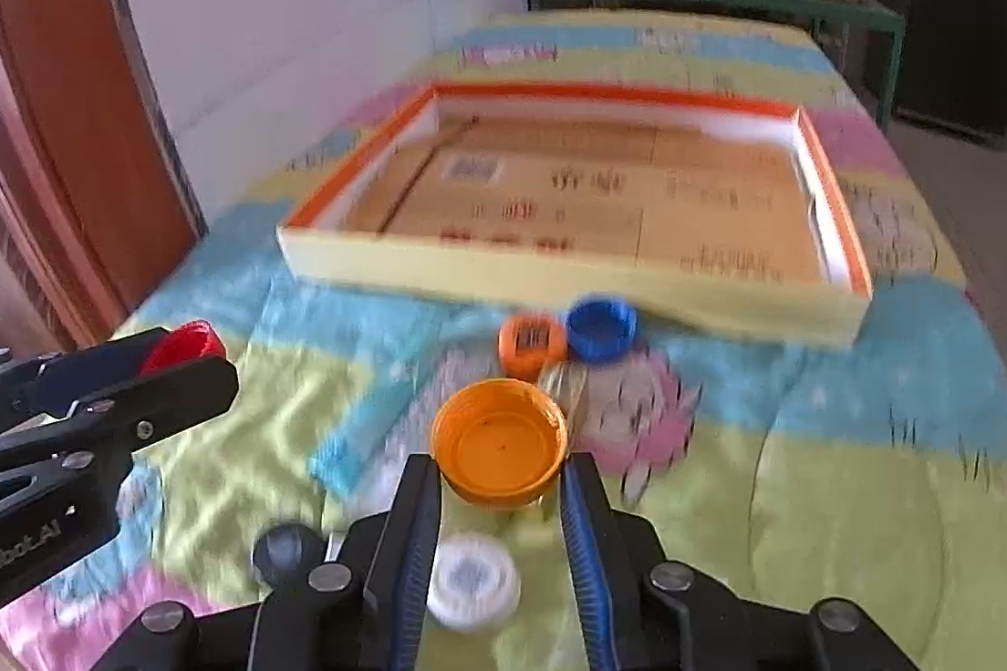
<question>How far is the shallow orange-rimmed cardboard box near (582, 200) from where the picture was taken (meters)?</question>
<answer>0.326 meters</answer>
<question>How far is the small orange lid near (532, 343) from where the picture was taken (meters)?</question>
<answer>0.236 meters</answer>
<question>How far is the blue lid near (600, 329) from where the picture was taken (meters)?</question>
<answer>0.246 meters</answer>
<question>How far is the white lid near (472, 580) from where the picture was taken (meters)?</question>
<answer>0.162 meters</answer>
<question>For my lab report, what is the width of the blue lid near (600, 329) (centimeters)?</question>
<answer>3.2 centimeters</answer>
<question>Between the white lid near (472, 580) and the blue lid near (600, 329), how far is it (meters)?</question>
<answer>0.126 meters</answer>
